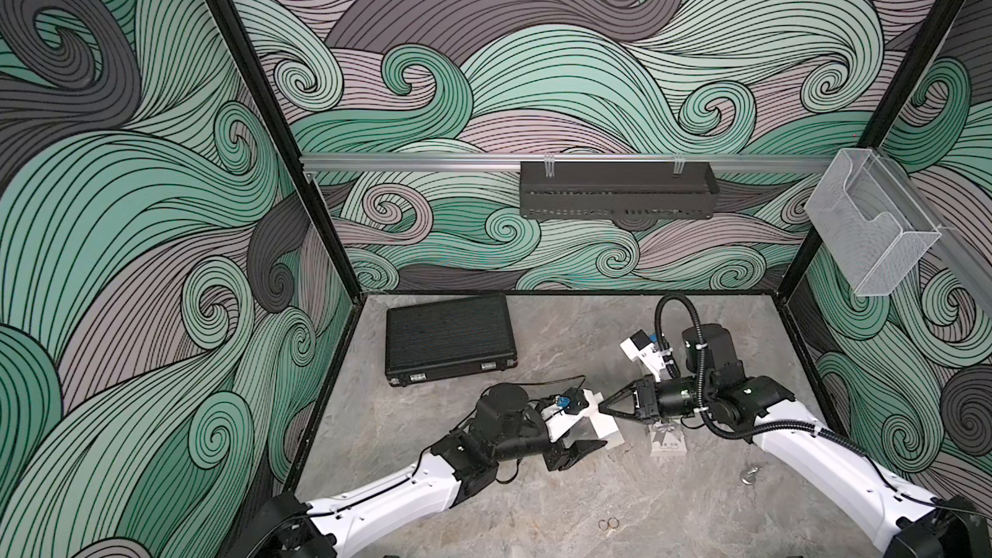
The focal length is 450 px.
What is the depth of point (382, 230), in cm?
113.0
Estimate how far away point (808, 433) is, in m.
0.52
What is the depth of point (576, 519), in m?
0.85
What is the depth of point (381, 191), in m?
1.05
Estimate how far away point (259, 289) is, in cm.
87.6
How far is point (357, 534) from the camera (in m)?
0.46
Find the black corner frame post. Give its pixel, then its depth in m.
(317, 204), 1.043 m
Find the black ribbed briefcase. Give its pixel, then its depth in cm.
(438, 340), 104.8 cm
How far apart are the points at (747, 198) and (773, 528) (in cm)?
71.9
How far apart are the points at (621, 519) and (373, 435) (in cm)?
54.3
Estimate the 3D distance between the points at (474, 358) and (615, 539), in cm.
47.4
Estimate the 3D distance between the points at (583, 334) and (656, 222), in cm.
33.2
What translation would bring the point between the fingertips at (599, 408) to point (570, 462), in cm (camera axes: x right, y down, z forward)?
-4.9, 7.6, -4.2
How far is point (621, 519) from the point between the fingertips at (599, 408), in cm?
26.3
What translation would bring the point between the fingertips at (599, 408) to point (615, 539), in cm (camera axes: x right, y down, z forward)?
4.1, 25.7, 9.2
